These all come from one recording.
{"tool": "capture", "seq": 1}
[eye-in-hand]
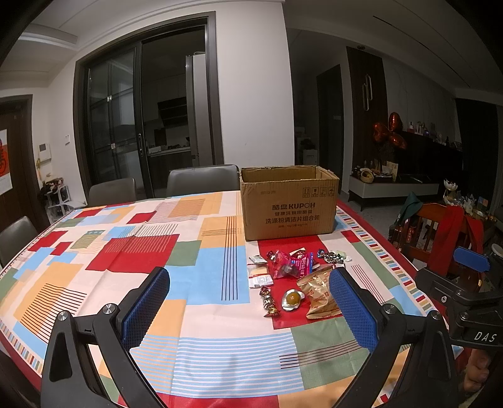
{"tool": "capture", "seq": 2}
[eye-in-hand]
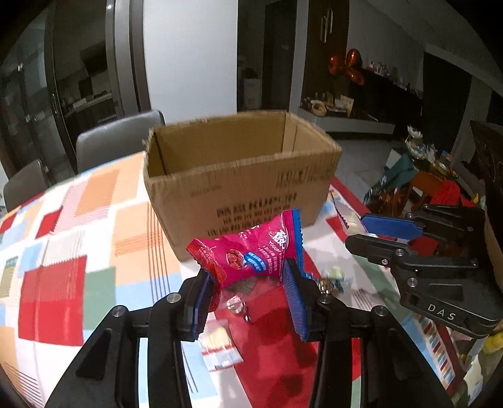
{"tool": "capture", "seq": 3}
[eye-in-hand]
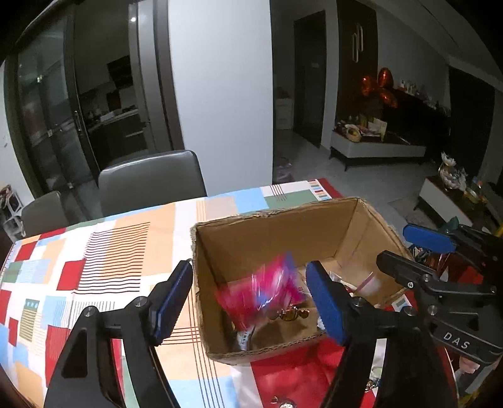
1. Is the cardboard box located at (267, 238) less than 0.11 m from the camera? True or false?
false
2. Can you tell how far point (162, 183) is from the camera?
Its depth is about 0.54 m.
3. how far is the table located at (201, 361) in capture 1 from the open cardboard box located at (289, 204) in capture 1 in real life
My estimate is 0.36 m.
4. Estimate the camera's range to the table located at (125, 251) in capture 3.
Maybe 0.38 m.
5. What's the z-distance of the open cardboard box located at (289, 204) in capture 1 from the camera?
Depth: 0.44 m.
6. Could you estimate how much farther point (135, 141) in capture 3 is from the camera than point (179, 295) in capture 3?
Looks like 2.57 m.
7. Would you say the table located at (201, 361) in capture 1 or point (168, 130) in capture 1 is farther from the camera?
Farther: point (168, 130) in capture 1
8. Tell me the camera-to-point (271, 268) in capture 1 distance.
0.38 m, roughly.
